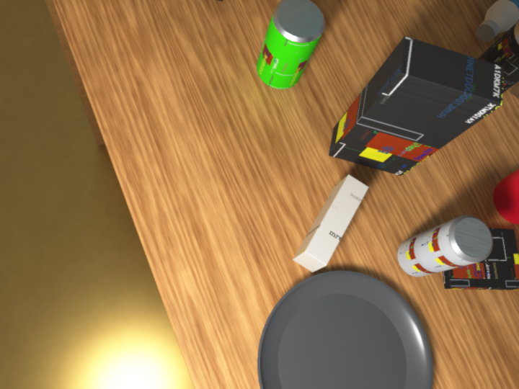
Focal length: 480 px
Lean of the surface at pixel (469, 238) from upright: 90°
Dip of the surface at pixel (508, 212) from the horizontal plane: 83°
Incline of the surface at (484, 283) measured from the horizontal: 0°
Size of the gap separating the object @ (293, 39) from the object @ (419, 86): 0.083 meters
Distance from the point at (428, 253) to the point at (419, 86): 0.204 meters
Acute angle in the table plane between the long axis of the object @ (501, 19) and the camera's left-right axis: 46°
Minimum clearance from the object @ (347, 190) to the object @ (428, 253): 0.085 meters
